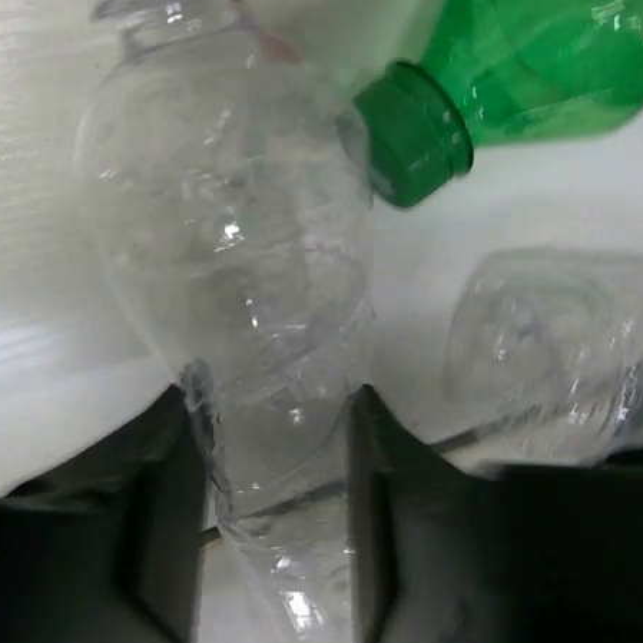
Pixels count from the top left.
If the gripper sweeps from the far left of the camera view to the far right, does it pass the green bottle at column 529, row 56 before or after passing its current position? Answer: after
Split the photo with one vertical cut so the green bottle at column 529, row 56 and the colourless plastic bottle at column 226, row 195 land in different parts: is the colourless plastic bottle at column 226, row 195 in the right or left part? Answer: left
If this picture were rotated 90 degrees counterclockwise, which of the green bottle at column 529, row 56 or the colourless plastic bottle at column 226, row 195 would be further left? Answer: the green bottle
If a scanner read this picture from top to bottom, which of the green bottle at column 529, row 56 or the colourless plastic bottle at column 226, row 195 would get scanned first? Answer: the green bottle
